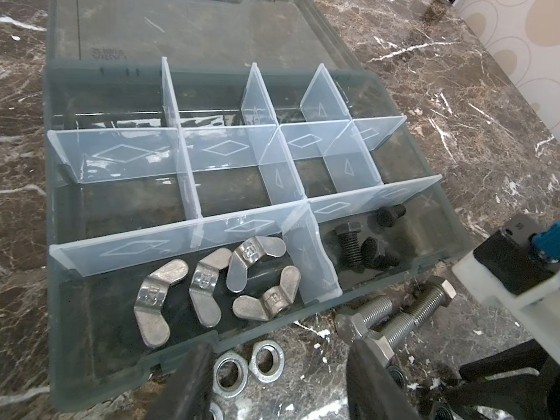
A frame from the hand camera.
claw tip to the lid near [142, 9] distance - 14.0 in
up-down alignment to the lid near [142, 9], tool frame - 4.6 in up
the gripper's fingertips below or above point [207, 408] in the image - above
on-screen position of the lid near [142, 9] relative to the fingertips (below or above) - above
